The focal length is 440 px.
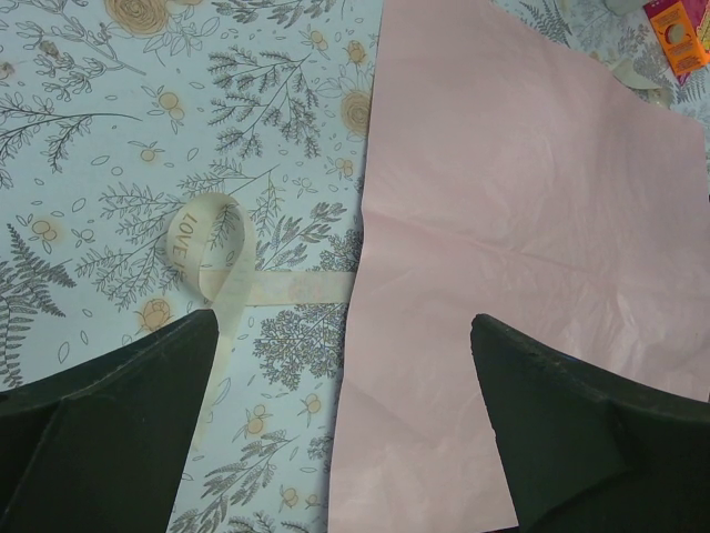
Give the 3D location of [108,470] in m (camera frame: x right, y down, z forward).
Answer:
(-0.046, 0.039, 0.083)

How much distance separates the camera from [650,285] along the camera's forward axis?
22.46 inches

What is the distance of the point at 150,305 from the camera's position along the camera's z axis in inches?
11.23

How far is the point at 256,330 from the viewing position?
31.9 centimetres

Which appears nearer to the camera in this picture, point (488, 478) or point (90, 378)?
point (90, 378)

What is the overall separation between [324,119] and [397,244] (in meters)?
0.12

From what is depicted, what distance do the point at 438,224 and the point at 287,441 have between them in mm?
230

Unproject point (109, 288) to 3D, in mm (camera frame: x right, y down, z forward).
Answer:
(-150, 11, 274)

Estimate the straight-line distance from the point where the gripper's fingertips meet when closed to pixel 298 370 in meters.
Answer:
0.20

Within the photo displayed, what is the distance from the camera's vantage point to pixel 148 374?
100 millimetres

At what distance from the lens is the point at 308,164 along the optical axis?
1.145 feet

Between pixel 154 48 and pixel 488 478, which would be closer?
pixel 154 48

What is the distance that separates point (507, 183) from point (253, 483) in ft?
1.22

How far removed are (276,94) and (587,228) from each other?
0.40m

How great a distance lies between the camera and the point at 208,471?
0.29m

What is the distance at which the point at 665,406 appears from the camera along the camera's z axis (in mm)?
71

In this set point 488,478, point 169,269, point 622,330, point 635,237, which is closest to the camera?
point 169,269

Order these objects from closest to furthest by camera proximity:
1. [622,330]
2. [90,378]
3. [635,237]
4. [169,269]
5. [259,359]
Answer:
[90,378] → [169,269] → [259,359] → [622,330] → [635,237]

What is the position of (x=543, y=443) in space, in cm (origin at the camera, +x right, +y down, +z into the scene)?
(4.4, 3.8, 9.6)

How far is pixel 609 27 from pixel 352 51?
1.427ft

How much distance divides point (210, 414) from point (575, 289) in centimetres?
42.1

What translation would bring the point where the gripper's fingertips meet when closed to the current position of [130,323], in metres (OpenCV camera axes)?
(-0.138, 0.016, 0.129)

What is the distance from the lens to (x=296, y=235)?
34.0cm

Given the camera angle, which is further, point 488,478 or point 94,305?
point 488,478

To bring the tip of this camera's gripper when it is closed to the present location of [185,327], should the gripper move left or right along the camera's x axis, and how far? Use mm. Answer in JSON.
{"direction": "left", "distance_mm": 45}

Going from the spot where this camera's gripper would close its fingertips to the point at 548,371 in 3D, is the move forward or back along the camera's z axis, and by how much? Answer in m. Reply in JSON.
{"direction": "back", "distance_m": 0.056}

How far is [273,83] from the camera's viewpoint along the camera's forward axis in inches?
13.34
